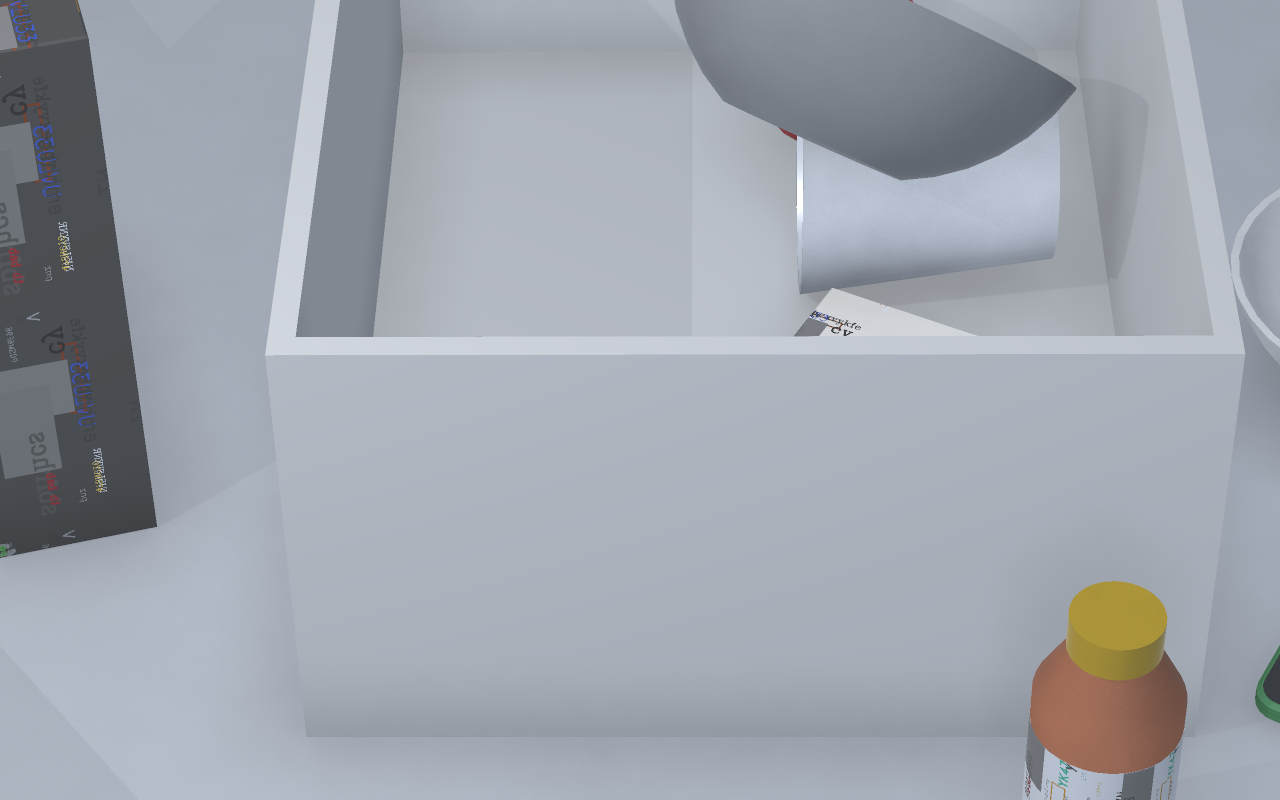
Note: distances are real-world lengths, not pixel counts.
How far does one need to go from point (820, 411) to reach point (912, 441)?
0.104 feet

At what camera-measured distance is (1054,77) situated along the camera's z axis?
1.212 metres

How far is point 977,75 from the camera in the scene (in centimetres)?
119.2

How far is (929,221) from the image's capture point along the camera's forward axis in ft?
4.312

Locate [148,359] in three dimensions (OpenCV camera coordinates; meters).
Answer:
(-0.187, -0.015, 1.346)

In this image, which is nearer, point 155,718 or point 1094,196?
point 155,718

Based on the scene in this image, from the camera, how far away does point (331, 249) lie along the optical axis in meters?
1.198

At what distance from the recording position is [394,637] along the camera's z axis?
1.165 m

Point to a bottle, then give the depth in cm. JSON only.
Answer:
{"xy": [1107, 703], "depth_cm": 108.0}

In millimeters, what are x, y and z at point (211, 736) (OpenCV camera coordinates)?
(-145, 114, 1198)

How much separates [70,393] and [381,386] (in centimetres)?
17.6

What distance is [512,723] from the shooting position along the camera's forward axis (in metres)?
1.191

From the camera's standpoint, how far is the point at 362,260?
4.290 ft

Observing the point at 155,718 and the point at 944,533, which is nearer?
the point at 944,533

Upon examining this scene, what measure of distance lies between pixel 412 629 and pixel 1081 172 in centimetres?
39.8

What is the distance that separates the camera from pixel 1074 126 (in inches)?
56.86

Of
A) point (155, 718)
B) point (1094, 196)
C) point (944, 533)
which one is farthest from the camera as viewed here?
point (1094, 196)

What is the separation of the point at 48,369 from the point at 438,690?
17.7 centimetres
